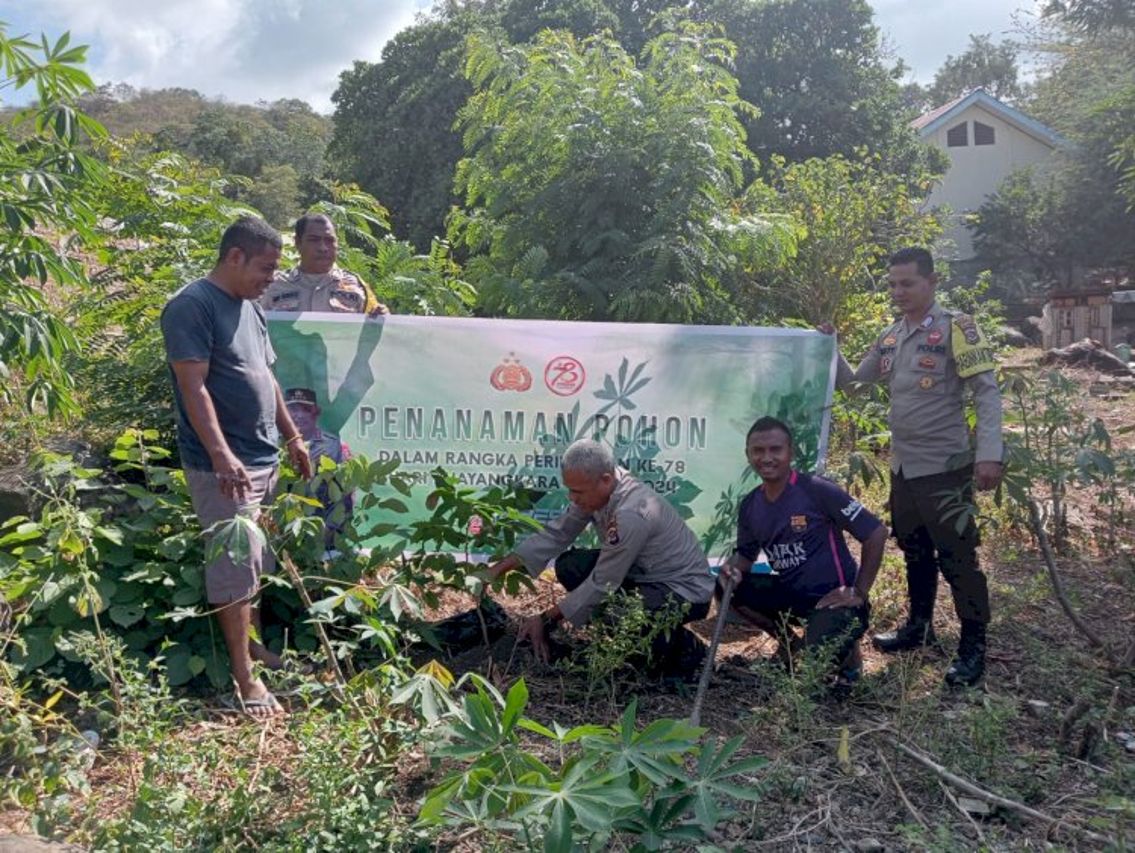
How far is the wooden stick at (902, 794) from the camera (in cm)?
287.5
